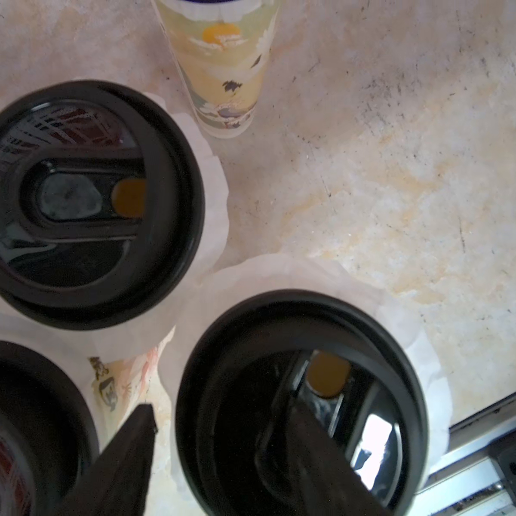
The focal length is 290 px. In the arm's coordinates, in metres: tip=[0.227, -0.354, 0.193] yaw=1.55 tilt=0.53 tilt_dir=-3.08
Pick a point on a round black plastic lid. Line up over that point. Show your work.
Round black plastic lid: at (258, 350)
Where the gripper would land: (218, 418)
Error right in the picture ~ 0.013 m
Error up in the picture ~ 0.021 m
Picture right, in the arm's axes = (cos(yaw), sin(yaw)) = (cos(1.55), sin(1.55)) = (0.021, 1.000)
Picture up, in the arm's axes = (-sin(yaw), cos(yaw)) = (-1.000, 0.021)
Move = error right * picture right + error up * picture up = 0.013 * (0.021, 1.000) + 0.021 * (-1.000, 0.021) = (-0.021, 0.013) m
New position = tip + move = (0.227, -0.354) + (-0.021, 0.013) = (0.206, -0.341) m
Length of the move = sqrt((-0.021)**2 + 0.013**2) = 0.025 m
Already lined up (within 0.02 m)? 0.025 >= 0.02, so no
